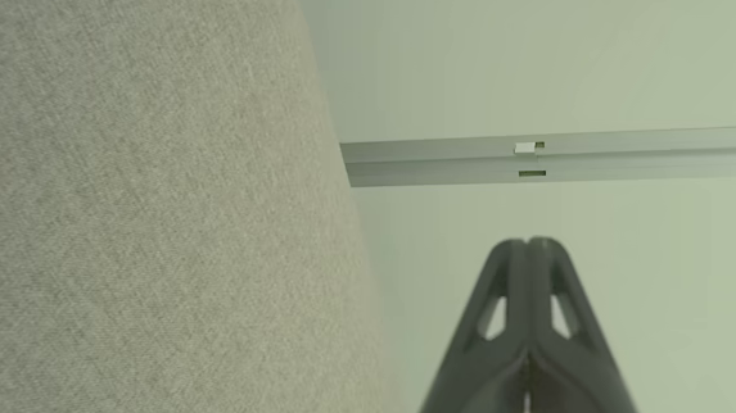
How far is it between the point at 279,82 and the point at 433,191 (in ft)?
1.612

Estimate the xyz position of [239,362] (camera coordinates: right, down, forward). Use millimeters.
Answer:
(-55, 69, 293)

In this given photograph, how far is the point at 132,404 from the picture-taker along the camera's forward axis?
230 millimetres

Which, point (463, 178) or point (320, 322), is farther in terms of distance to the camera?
point (463, 178)

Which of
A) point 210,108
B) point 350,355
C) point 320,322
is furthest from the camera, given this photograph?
point 350,355

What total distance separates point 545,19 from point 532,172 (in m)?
0.194

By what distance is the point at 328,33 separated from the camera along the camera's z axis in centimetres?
72.2

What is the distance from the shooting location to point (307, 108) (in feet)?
1.269

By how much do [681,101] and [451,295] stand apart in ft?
1.378

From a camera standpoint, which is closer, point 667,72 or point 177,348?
point 177,348

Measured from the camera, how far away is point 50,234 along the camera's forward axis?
20.1cm

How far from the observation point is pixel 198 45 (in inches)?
10.80

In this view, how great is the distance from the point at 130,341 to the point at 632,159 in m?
0.635

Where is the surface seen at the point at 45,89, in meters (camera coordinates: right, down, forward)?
(-0.090, -0.034, 0.201)

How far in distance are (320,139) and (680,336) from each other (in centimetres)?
70.4

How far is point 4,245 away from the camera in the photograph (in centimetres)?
18.7

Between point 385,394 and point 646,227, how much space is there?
0.450 metres

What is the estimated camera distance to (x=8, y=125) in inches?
7.45

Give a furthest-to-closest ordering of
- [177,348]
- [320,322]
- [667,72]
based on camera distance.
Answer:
[667,72] → [320,322] → [177,348]

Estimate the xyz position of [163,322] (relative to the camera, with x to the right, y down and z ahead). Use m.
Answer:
(-0.072, 0.042, 0.246)

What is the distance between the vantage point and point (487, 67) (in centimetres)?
70.0

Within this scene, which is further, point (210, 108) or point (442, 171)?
point (442, 171)

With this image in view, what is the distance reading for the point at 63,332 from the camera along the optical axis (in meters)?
0.205
